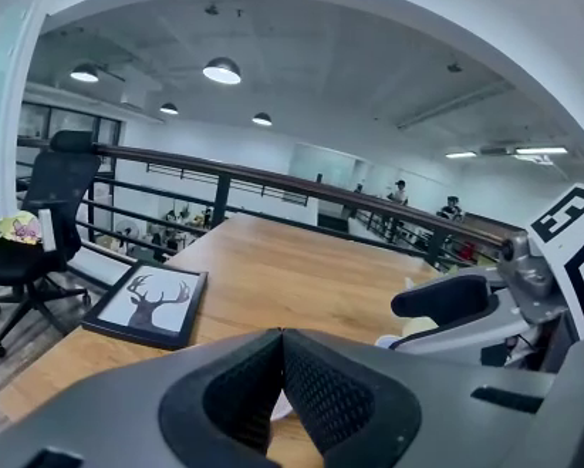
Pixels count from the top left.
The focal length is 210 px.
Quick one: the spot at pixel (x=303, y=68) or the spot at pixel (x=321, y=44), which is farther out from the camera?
the spot at pixel (x=303, y=68)
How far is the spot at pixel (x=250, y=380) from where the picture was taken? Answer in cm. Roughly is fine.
8 centimetres
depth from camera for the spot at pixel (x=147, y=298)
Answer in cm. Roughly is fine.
30 centimetres
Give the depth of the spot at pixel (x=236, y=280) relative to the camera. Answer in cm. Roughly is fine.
45 centimetres
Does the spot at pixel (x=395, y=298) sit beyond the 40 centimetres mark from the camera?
no
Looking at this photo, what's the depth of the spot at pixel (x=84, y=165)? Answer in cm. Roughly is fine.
93 centimetres
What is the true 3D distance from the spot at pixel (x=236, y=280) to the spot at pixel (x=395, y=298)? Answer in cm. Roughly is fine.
33 centimetres
